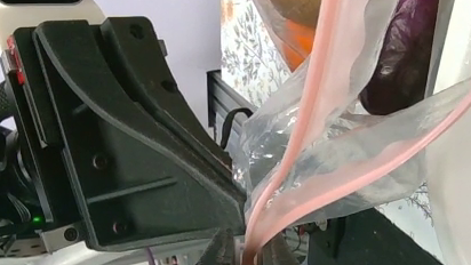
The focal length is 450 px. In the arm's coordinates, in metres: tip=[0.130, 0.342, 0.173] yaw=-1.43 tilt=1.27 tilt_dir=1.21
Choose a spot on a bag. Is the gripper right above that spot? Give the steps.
Bag: at (316, 159)
Spot straight below the gripper: (250, 239)
Error right in the picture ≈ -0.004 m
Error up in the picture ≈ 0.024 m
Picture right, in the arm's axes = (cos(yaw), sin(yaw)) = (cos(-1.43), sin(-1.43)) = (0.140, -0.990)
Picture up, in the arm's axes = (-sin(yaw), cos(yaw)) = (0.990, 0.140)
Move = error right × picture right + error up × picture up = -0.004 × (0.140, -0.990) + 0.024 × (0.990, 0.140) = (0.023, 0.007) m
New position = tip + move = (0.130, 0.342) + (0.023, 0.007) = (0.153, 0.349) m
Length of the move = √(0.023² + 0.007²) = 0.024 m
Lined up (within 0.02 m)? 0.024 ≥ 0.02, so no
